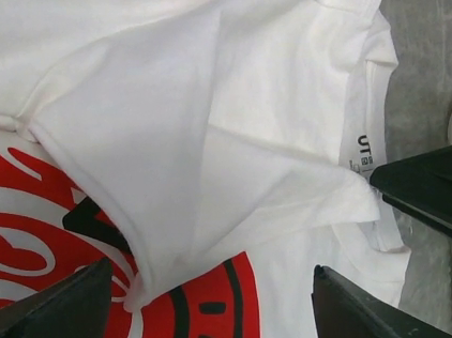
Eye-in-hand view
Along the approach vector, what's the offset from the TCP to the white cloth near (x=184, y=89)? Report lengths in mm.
61 millimeters
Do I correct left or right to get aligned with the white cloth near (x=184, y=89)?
left
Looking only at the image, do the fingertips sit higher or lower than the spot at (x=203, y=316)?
higher
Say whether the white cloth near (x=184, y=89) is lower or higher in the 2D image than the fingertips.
higher
